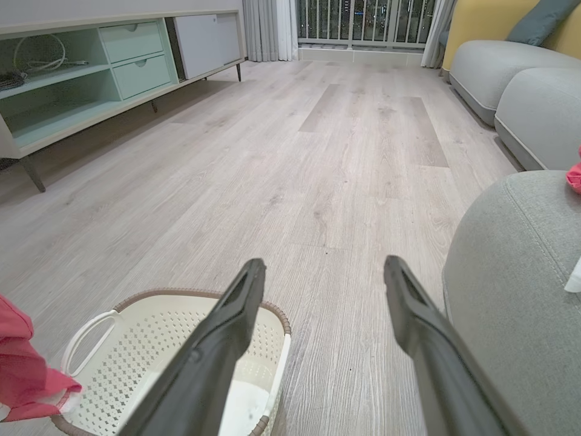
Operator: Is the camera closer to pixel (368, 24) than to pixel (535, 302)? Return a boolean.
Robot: false
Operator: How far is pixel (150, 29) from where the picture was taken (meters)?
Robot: 1.60
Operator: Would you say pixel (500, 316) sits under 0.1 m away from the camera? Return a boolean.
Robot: false
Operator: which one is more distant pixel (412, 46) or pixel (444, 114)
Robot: pixel (412, 46)
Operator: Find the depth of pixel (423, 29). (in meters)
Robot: 3.63
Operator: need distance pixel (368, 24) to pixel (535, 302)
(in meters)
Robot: 4.36
